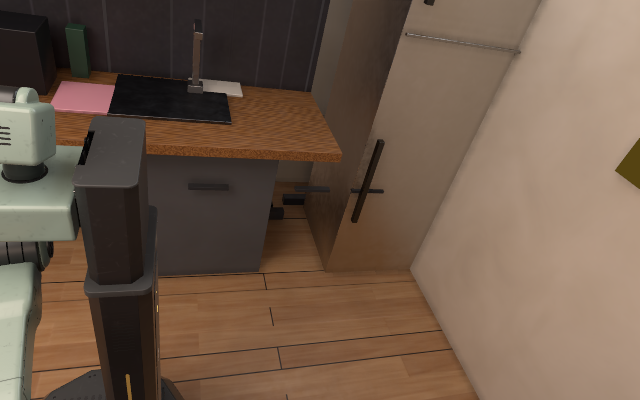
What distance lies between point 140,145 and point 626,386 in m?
1.655

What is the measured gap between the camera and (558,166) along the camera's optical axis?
166.0 centimetres

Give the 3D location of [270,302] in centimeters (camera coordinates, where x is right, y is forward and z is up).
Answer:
(-26.7, 226.9, -55.4)

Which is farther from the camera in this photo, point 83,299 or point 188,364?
point 83,299

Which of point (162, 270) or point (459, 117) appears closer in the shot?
point (459, 117)

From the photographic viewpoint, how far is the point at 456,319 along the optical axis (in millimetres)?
2252

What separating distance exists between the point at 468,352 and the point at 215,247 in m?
1.419

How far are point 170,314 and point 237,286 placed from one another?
0.377 meters

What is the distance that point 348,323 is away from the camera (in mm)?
2269

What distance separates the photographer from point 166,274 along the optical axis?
7.390ft

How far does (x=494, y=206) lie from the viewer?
1992 mm

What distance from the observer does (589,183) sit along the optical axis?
1534 millimetres

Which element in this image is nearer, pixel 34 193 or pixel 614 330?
pixel 34 193

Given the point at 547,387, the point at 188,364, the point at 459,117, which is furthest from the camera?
the point at 459,117

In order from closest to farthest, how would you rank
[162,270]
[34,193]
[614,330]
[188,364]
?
[34,193], [614,330], [188,364], [162,270]

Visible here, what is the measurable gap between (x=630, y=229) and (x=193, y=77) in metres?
1.857

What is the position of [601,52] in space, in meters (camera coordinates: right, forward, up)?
(1.003, 1.496, 0.526)

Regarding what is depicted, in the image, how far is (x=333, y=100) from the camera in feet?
7.940

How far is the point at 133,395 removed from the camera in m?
1.041

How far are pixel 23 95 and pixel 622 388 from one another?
1.841 meters

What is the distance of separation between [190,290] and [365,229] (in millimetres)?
1003

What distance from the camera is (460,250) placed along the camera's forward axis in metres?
2.227

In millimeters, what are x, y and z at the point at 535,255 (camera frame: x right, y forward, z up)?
(904, 1761, -233)
